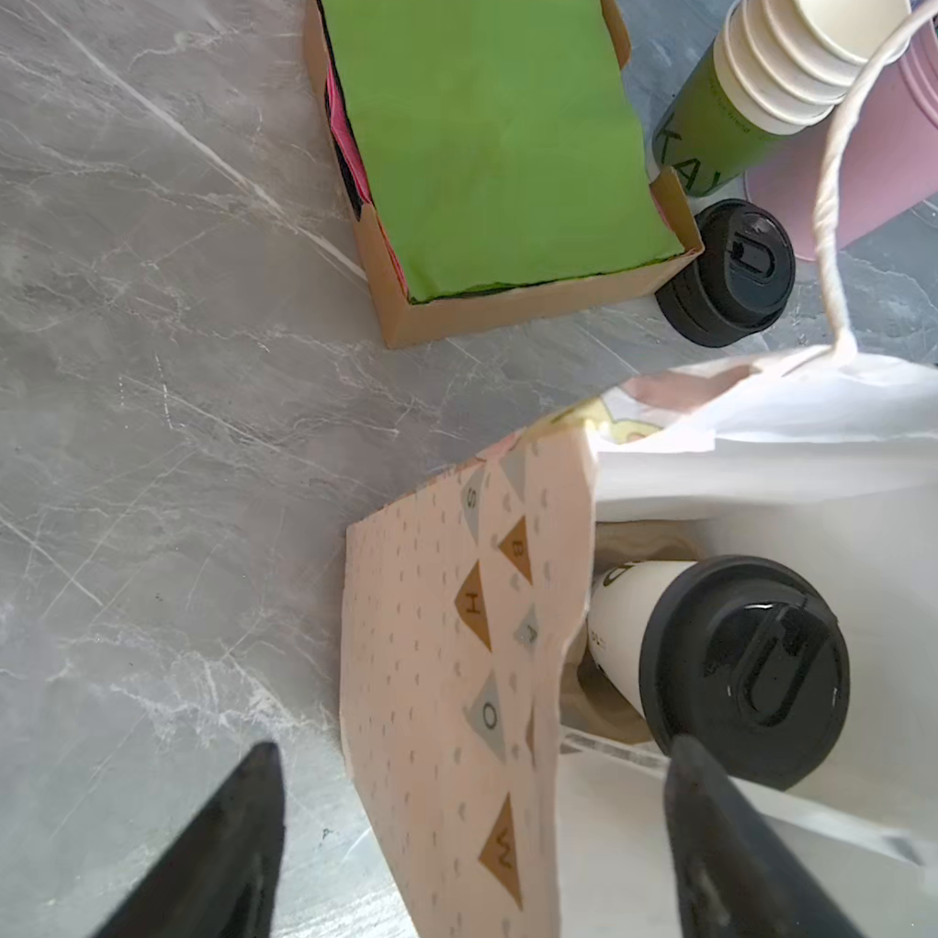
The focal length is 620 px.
> Which way to the green napkin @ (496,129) from the tool tip, left or right?
right
> how much distance between gripper fingers and the cardboard box @ (411,325)
No need to be exact.
11 in
> How far does the hand need to go straight ahead to be even with the green napkin? No need to be exact.
14 in
> Wrist camera view: which way, up or down, to aim the gripper at the green napkin?
up
